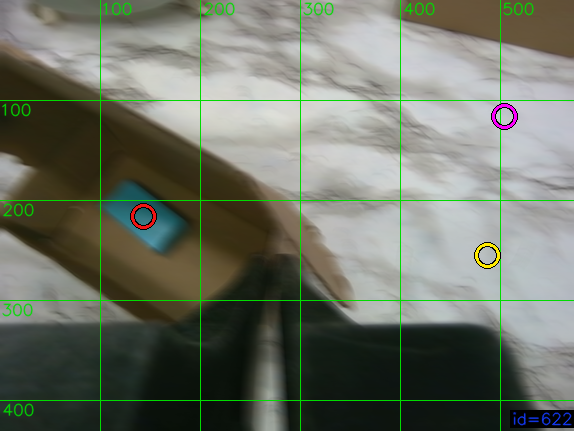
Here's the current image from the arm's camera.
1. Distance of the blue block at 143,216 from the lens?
roughly 0.249 meters
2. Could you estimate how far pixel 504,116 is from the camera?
roughly 0.282 meters
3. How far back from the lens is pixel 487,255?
roughly 0.248 meters
